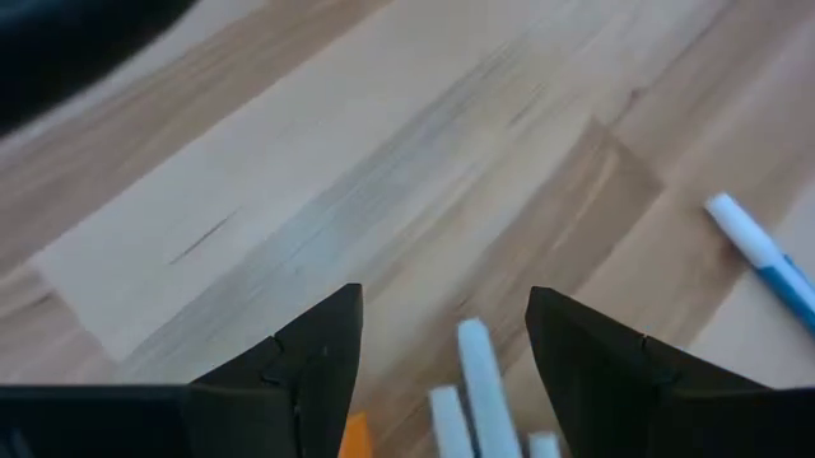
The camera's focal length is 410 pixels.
Prompt: Which half of the photo would a careless crop have to discard to lose the blue marker seen at (779, 272), left or right?
Response: right

Prompt: To blur out the blue marker seen at (779, 272) for privacy, which half of the image should I blur, right or left?
Response: right

Prompt: If you slide a sheet of paper down over the printed photo from its top edge, which of the pale white marker seen at (493, 409) or the blue marker seen at (779, 272) gets hidden first?
Response: the blue marker

